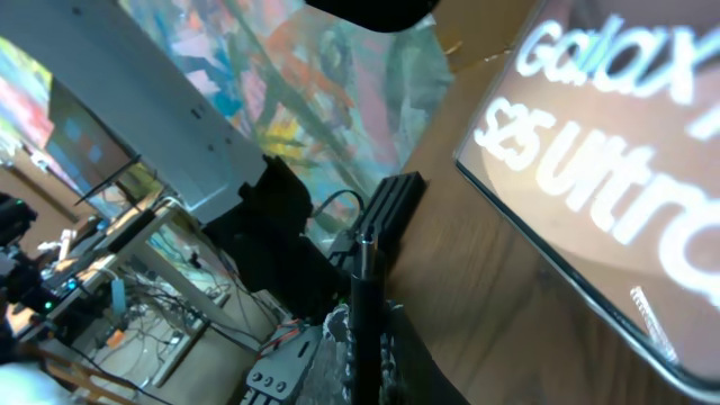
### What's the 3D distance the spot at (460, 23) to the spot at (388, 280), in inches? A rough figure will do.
about 21 inches

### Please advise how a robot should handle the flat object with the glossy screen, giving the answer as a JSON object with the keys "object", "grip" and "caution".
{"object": "phone", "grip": "Hold it gently by its opposite edges.", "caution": "Avoid pressing on or scratching the screen, and do not drop it."}

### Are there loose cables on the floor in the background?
Yes, there are.

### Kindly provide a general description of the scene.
The view is tilted and shows a wood-grained surface with a device displaying large white lettering on its screen. Dark and grey mechanical parts occupy the middle of the view, in front of a multicoloured, painterly backdrop. In the background, there is a cluttered workspace with cables strewn across the floor.

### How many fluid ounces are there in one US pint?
There are 16 US fluid ounces in one US pint.

